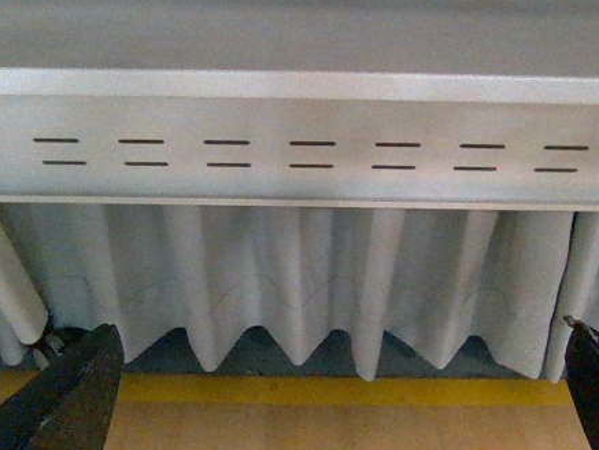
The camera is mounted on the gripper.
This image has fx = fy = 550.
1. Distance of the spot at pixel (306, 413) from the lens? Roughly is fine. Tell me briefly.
Close to 0.79 m.
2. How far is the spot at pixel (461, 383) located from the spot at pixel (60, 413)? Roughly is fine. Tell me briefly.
About 0.84 m, straight-line.
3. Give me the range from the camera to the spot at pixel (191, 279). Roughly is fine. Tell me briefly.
Estimated at 0.72 m.
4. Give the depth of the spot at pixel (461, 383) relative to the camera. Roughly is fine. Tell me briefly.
Close to 0.84 m.
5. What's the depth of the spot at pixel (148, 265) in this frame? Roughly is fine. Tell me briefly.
The spot at pixel (148, 265) sits about 0.77 m away.
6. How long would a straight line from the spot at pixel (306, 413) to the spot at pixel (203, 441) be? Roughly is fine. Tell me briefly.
Just about 0.15 m.
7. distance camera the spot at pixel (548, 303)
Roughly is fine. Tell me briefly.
Roughly 0.73 m from the viewpoint.
